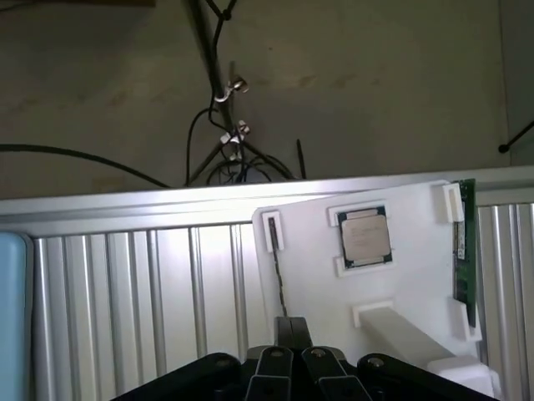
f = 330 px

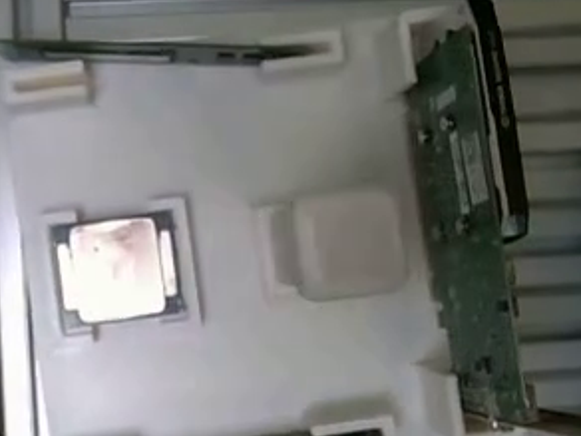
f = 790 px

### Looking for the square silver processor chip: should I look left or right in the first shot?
right

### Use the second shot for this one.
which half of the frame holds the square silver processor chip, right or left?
left

